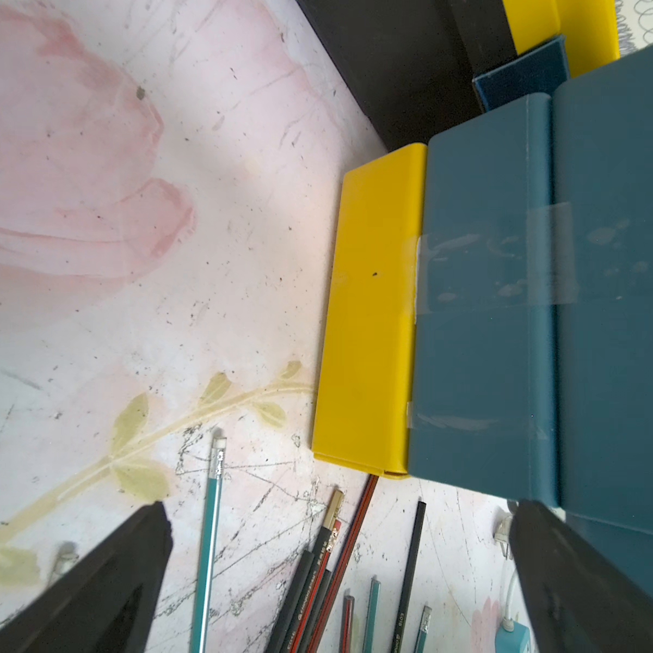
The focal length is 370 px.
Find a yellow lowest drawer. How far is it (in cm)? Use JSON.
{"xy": [368, 343], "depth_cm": 23.4}
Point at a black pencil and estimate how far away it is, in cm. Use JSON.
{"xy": [419, 518], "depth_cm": 35.8}
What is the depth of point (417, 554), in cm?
34.5
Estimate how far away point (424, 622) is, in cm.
35.4
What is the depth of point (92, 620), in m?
0.068
